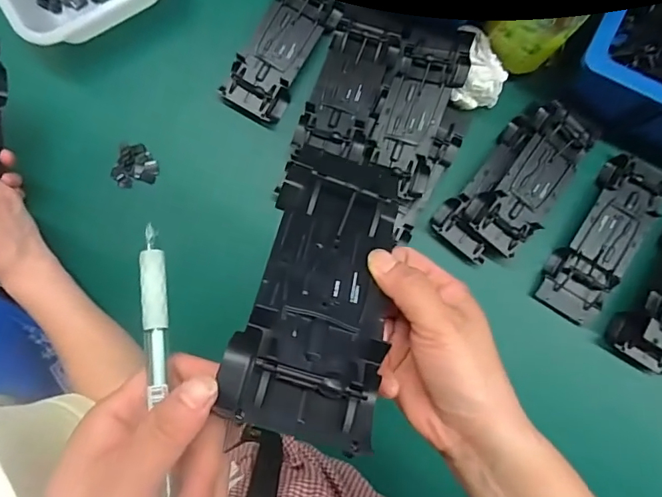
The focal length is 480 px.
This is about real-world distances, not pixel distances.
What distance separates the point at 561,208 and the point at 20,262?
0.592m

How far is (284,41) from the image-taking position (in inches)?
21.71

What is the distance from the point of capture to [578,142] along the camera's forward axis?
0.533 metres

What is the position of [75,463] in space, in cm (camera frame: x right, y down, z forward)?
(-10.5, 8.8, 19.6)

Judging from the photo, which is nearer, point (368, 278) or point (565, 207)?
point (368, 278)

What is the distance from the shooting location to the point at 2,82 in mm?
472

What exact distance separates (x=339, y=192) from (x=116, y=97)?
397mm

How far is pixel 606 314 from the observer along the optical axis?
0.550 metres

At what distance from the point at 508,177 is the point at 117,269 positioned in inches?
17.64

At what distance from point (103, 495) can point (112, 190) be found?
16.88 inches

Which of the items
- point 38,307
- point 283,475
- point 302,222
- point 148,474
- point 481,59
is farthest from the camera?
point 481,59

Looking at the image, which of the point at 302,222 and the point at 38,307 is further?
the point at 38,307

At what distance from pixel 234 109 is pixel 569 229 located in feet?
1.356

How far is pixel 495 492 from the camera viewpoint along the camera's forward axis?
10.18 inches

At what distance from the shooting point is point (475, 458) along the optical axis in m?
0.254

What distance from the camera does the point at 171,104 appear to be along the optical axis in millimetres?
560

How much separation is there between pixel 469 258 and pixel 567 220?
0.129m

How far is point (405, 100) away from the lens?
0.531 m

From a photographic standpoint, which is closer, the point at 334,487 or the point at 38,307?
the point at 334,487

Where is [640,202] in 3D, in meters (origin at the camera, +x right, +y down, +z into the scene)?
(0.353, -0.052, 0.545)

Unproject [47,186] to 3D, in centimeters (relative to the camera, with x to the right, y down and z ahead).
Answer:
(-32.1, -7.0, 54.0)

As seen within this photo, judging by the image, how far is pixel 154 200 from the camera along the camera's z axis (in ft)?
1.821

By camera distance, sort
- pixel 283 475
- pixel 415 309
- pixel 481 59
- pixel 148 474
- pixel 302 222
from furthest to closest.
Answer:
pixel 481 59
pixel 283 475
pixel 302 222
pixel 415 309
pixel 148 474
